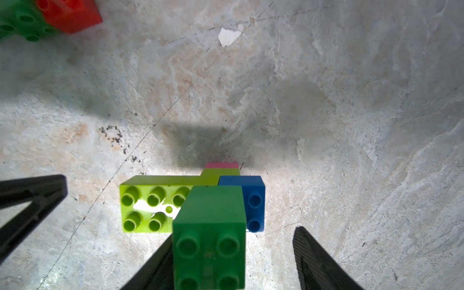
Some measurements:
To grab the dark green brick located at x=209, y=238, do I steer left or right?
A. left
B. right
A.
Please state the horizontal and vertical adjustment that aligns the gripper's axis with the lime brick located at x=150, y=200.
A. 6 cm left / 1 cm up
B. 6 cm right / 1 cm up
A.
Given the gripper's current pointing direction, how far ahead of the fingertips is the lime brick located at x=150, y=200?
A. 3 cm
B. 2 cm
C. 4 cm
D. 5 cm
B.
